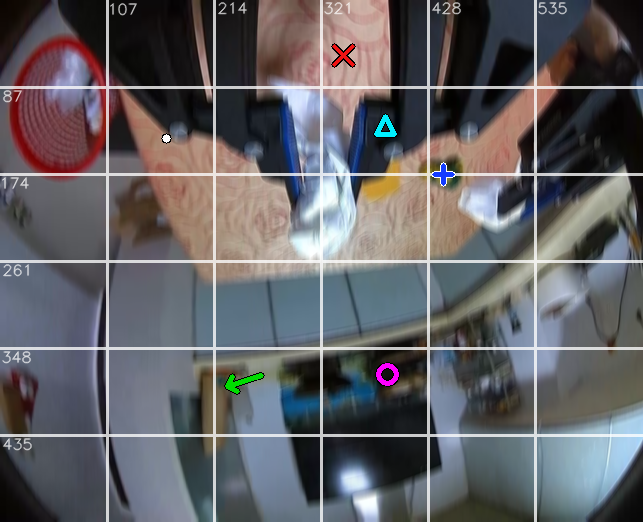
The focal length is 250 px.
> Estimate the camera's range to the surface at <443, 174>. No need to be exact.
roughly 0.31 m
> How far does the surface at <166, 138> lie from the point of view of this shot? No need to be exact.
roughly 0.21 m
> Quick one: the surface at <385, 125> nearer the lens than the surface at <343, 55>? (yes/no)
yes
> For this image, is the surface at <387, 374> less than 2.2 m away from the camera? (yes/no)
yes
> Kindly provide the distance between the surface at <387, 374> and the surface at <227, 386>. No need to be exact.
roughly 0.84 m
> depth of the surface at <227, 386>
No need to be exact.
roughly 1.13 m
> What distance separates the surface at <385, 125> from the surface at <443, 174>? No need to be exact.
roughly 0.30 m
